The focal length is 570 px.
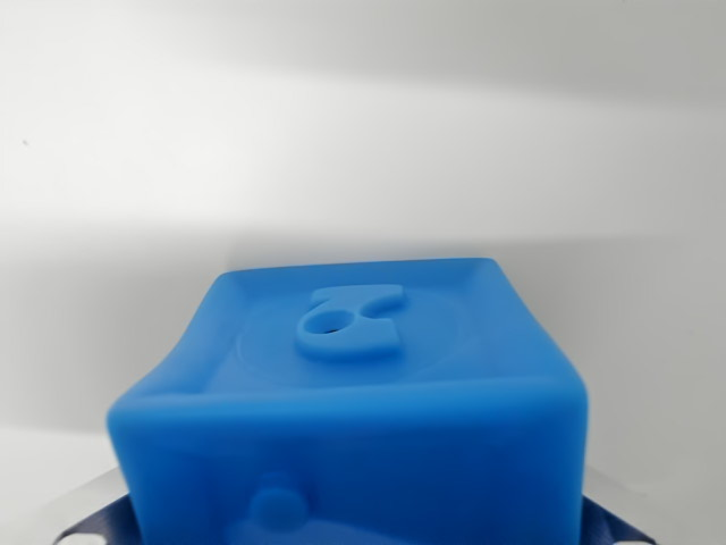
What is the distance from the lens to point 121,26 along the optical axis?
9.8 cm

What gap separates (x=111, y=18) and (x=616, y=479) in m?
0.132

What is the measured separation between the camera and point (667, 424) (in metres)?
0.119

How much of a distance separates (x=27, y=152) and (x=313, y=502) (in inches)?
3.20

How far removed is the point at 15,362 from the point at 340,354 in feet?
0.248

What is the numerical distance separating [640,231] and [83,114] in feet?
0.339

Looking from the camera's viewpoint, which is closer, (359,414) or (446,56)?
(359,414)

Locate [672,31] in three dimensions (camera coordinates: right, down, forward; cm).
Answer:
(5.1, -4.1, 9.8)

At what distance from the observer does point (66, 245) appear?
109 mm

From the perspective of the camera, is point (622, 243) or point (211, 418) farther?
point (622, 243)

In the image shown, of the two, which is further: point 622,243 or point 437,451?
point 622,243

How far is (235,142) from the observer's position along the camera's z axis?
0.103 meters

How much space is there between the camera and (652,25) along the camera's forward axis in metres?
0.098

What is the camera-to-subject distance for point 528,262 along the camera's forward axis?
0.110m

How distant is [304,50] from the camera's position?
9.9 cm

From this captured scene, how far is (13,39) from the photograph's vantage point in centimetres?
9.9

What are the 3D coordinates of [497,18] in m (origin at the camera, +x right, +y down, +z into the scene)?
(0.021, -0.043, 0.098)

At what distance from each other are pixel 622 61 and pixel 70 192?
10.1cm

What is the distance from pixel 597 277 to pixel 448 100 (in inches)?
1.73

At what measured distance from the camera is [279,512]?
0.071 m

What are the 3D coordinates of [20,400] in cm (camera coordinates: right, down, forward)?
(-7.2, 2.6, 11.8)
